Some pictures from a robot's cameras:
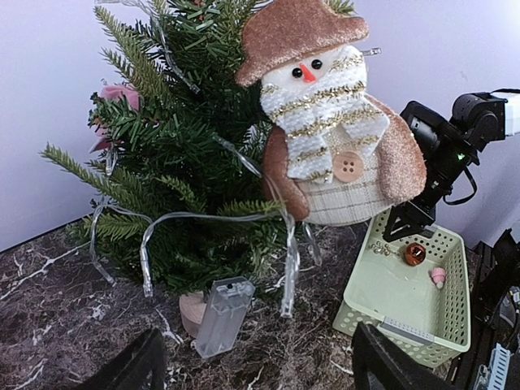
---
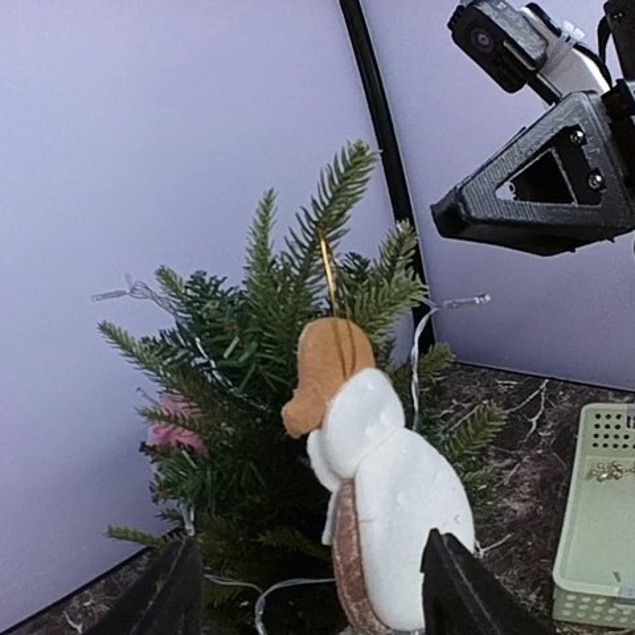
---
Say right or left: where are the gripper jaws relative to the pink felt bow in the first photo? right
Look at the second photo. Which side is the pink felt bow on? left
